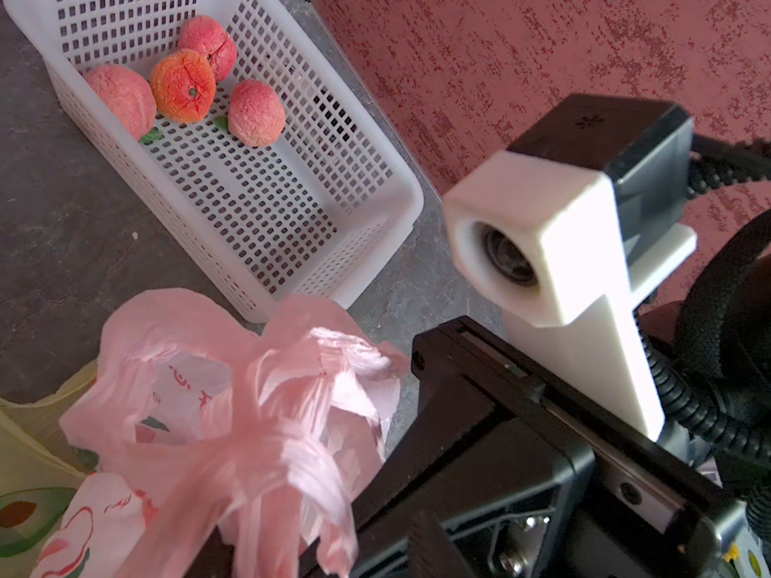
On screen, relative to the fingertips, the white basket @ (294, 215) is higher.
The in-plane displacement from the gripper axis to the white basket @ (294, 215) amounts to 3.7 cm left and 6.9 cm down.
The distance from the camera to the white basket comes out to 51.5 cm.
